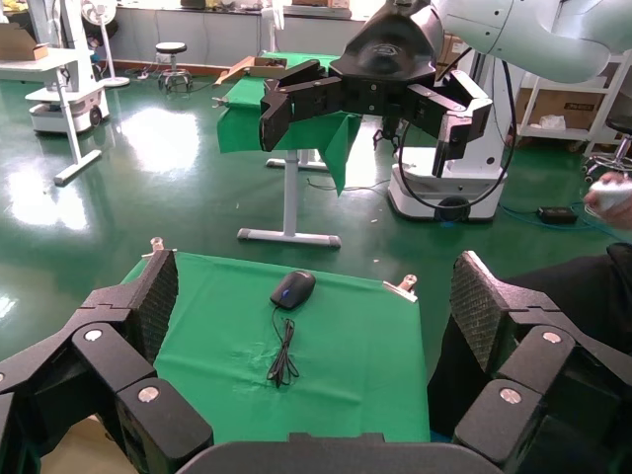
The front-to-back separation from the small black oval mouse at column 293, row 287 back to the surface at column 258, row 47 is 15.3 feet.
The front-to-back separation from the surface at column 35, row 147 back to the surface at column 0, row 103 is 2.9 feet.
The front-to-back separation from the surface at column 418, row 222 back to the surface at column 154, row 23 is 8.9 feet.
